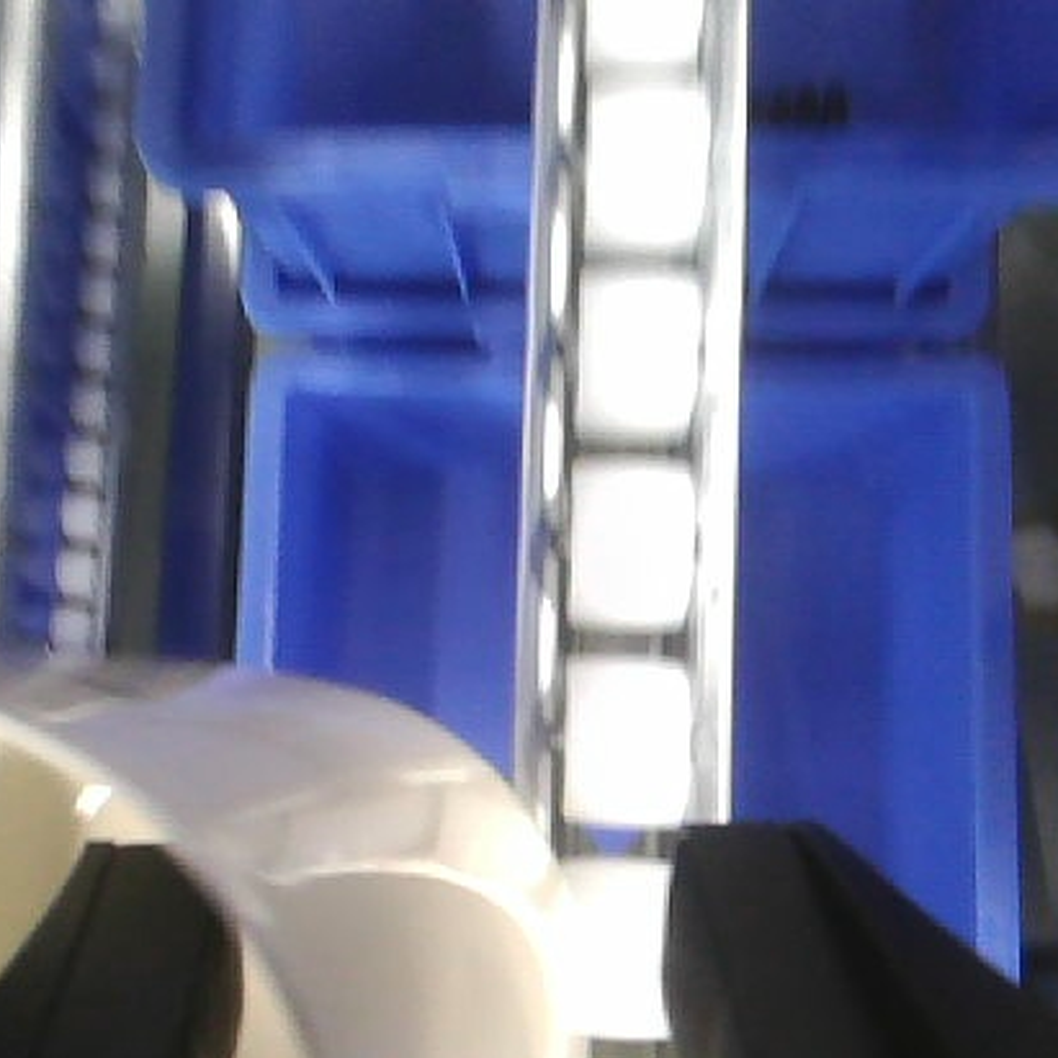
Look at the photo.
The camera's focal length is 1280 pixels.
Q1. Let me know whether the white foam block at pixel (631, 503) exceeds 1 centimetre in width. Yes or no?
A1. Yes

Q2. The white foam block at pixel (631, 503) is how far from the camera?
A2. 23.2 centimetres

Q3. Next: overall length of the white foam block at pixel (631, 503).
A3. 3.1 centimetres

